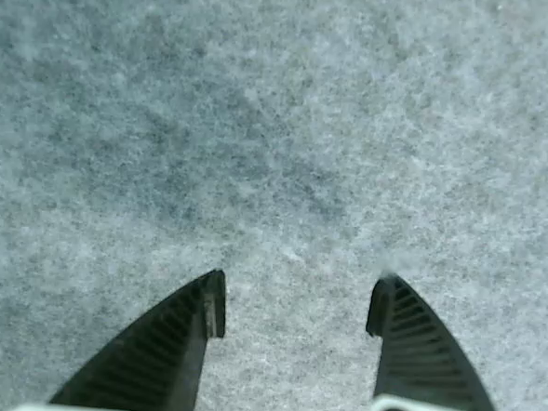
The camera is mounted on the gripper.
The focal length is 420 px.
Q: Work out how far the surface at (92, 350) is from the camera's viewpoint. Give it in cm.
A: 15.1
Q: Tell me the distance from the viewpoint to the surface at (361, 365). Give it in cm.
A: 15.9
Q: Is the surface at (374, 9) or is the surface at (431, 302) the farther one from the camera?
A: surface at (431, 302)
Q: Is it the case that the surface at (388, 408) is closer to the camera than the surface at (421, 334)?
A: Yes.
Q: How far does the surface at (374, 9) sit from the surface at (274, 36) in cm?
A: 3.1
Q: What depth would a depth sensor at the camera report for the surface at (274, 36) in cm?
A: 12.9
